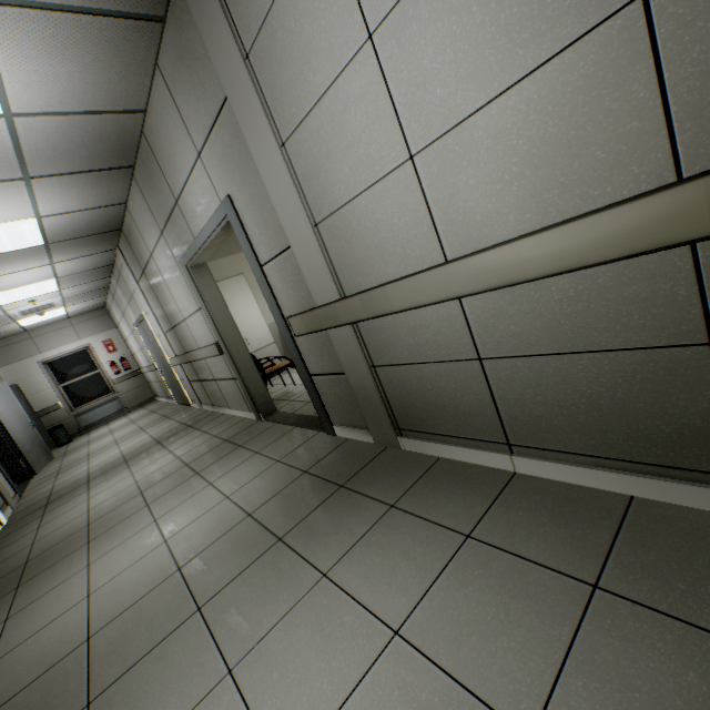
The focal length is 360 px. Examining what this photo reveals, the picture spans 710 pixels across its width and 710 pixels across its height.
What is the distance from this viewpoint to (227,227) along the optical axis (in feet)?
10.5

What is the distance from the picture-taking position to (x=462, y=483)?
6.38 ft

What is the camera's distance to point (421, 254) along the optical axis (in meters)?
1.73

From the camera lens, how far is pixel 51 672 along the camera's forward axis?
1.80 meters

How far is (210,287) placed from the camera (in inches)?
168

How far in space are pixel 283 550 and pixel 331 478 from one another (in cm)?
63

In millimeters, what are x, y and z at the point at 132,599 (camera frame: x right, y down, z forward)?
(-1323, 1455, 2111)

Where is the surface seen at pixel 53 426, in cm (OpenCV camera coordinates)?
(-870, 207, 1025)

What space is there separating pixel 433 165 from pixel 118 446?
758cm

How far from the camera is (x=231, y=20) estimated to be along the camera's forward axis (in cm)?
198

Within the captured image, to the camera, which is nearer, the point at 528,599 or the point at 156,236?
the point at 528,599

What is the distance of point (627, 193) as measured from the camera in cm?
109

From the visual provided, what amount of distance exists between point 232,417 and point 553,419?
15.5 feet

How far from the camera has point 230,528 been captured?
243 centimetres

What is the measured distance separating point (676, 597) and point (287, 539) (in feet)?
5.66

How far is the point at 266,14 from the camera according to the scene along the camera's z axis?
5.85 feet

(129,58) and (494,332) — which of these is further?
(129,58)

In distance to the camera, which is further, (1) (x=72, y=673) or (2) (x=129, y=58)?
(2) (x=129, y=58)

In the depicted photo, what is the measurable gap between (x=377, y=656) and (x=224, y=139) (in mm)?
3066

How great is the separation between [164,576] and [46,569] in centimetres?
162

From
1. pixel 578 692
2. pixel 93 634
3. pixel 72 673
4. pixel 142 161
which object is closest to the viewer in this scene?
pixel 578 692

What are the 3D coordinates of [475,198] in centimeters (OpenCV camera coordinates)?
(48, -63, 142)

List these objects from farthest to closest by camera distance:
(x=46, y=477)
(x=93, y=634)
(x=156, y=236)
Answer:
(x=46, y=477) > (x=156, y=236) > (x=93, y=634)
